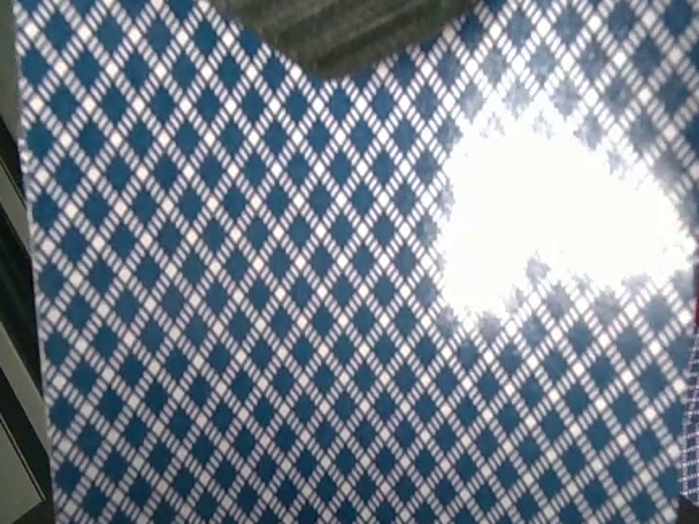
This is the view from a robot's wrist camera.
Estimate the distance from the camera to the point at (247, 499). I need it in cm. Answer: 6.1 centimeters
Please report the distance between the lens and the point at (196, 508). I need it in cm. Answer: 6.2 centimeters
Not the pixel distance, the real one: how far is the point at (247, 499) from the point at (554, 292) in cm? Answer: 3.5 centimeters
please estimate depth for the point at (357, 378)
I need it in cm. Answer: 5.8 centimeters
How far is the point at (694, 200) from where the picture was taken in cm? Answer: 5.3 centimeters
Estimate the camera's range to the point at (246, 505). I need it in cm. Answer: 6.2 centimeters
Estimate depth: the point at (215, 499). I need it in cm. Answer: 6.1 centimeters
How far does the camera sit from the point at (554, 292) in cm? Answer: 5.5 centimeters
